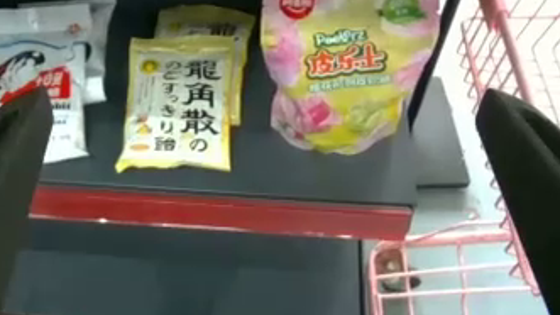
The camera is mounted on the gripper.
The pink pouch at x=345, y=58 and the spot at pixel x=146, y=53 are 10.6 in apart.
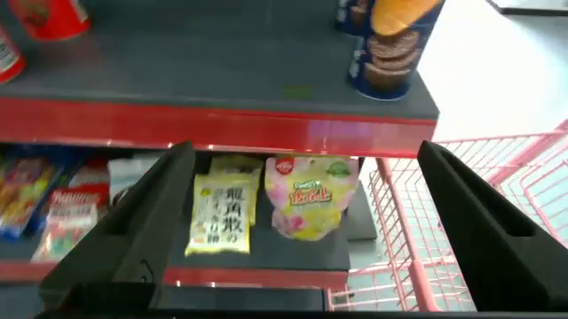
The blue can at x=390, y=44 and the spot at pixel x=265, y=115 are 4.7 in apart.
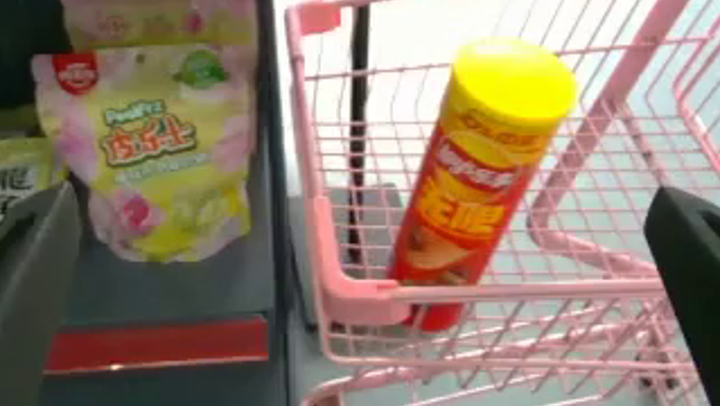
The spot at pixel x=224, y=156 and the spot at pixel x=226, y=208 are 2.6 in apart.
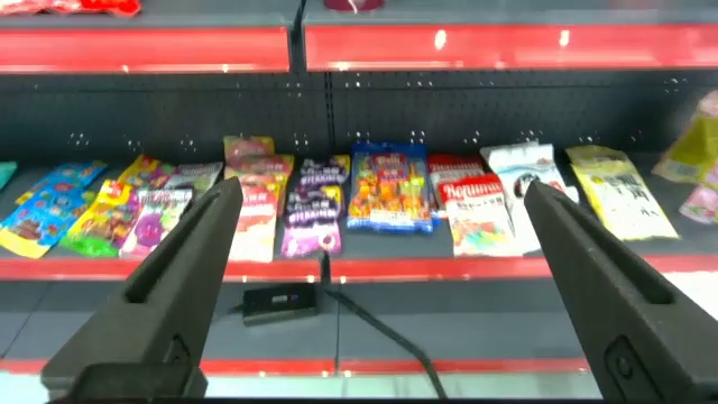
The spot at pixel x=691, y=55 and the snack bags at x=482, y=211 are 14.7 in apart.
